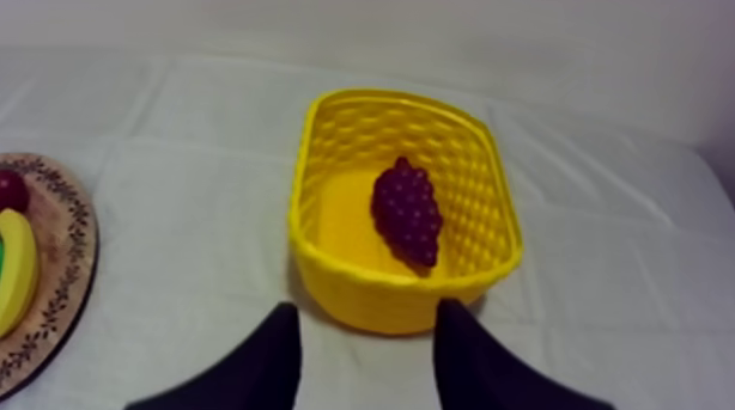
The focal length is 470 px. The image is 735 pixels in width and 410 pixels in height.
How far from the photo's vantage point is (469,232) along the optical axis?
426 mm

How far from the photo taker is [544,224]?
0.51 metres

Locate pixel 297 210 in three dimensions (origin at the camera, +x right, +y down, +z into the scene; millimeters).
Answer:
(-49, 4, 322)

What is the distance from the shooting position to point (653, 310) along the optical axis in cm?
45.0

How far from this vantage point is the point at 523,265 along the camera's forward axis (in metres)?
0.47

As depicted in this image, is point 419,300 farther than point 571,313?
No

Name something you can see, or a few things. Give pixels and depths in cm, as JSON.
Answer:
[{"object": "yellow lattice-walled basket", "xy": [329, 114], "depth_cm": 43.1}]

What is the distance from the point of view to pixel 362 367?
1.209 feet

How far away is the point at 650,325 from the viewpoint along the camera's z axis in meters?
0.43

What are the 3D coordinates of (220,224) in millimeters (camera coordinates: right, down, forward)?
(-143, 18, 439)

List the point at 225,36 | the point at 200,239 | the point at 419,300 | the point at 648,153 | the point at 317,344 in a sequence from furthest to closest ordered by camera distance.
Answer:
the point at 648,153 > the point at 225,36 > the point at 200,239 > the point at 317,344 > the point at 419,300

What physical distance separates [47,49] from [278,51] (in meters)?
0.38

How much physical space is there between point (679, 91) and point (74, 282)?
0.87 m

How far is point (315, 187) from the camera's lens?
45.8 centimetres

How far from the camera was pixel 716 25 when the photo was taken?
0.54m

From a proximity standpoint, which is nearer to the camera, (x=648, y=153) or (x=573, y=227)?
(x=573, y=227)

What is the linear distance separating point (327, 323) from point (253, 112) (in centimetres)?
28.6

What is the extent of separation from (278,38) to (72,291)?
41.7cm
